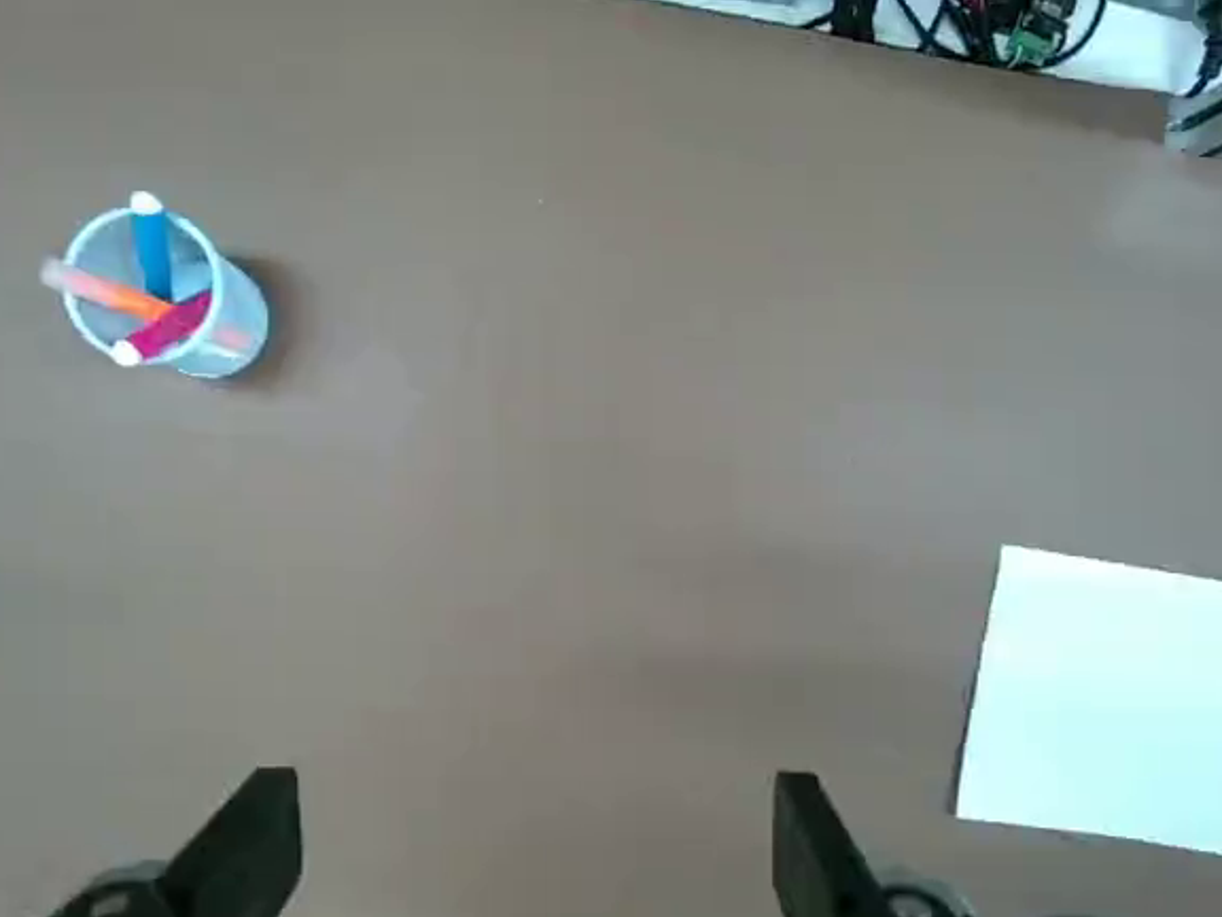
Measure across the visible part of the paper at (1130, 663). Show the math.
Actual span: about 20.9 cm
Opposite edges: (1107, 833), (1144, 569)
Span in the image = sqrt((1144 - 1107)^2 + (833 - 569)^2) = 267 px
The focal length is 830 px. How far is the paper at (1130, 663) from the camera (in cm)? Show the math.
Distance from the camera = focal length * actual span / span in the image = 830 * 20.9 / 267 = 65.0 cm
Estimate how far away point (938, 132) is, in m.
0.595
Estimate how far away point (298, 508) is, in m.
0.584
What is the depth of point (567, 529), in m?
0.596
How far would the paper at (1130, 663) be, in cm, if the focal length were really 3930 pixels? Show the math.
Distance from the camera = focal length * actual span / span in the image = 3930 * 20.9 / 267 = 307.6 cm
